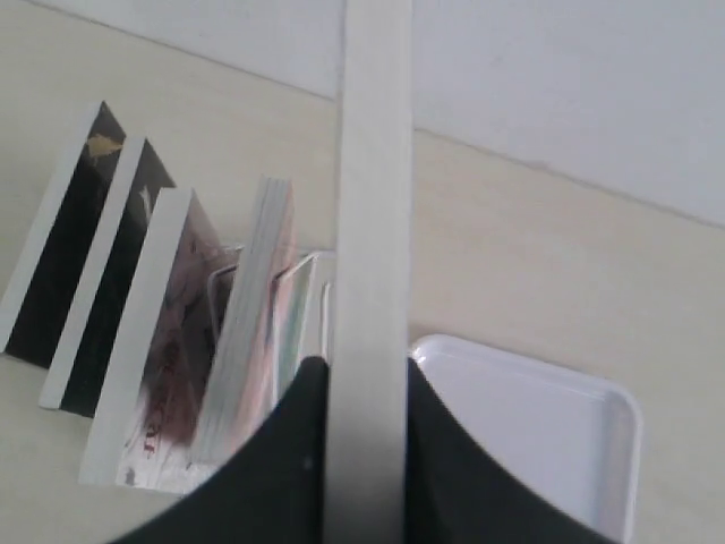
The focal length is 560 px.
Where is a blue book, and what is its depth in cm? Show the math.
Pixel: (376, 171)
Endpoints: (336, 271), (410, 273)
Apparent size = √((410 - 336)² + (273 - 271)²) = 74 px
Physical size ≈ 1.2 cm
Depth = focal length · physical size / apparent size = 560 · 1.2 / 74 = 9.1 cm
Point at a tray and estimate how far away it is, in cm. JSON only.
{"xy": [612, 398], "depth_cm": 44.7}
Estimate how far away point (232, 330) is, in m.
0.259
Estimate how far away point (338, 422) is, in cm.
8.2
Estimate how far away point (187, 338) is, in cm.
30.8
